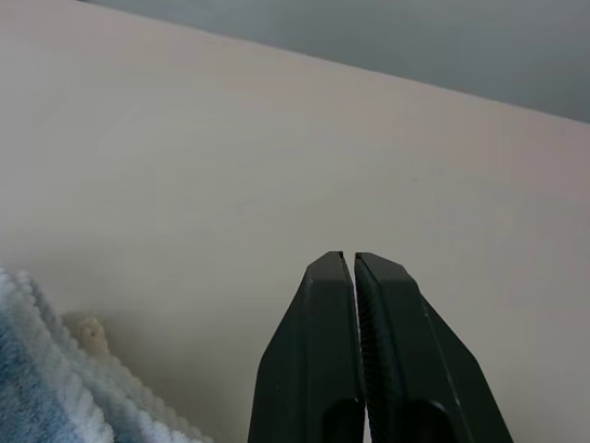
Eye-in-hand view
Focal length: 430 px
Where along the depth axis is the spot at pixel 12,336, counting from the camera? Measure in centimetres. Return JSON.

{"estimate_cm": 14.0}

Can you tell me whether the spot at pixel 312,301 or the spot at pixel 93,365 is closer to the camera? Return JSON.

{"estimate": "spot at pixel 312,301"}

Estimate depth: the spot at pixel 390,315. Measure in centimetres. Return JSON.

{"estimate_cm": 6.9}

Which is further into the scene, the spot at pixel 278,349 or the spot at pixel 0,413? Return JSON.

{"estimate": "spot at pixel 0,413"}

